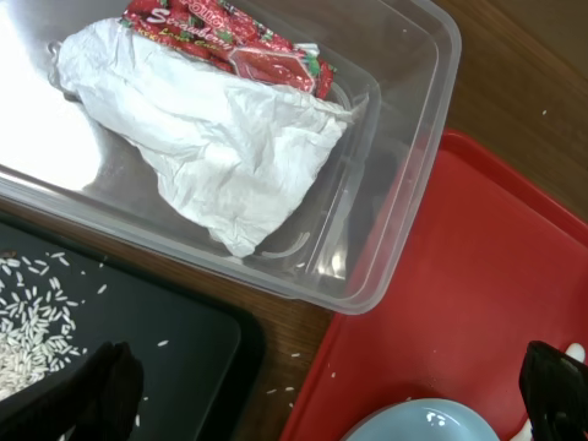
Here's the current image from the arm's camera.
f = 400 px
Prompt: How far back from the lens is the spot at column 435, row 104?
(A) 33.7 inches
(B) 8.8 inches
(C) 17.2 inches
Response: (B)

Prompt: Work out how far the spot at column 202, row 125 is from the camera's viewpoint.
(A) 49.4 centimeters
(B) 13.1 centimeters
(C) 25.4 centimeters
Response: (C)

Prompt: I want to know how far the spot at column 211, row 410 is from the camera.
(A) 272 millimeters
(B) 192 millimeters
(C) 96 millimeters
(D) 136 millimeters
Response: (A)

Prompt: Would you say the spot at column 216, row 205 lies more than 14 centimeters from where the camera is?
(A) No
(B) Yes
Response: (B)

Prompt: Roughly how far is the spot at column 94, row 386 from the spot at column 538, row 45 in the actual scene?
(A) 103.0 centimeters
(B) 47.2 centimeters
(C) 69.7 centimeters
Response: (B)

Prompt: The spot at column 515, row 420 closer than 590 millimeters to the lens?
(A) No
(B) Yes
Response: (B)

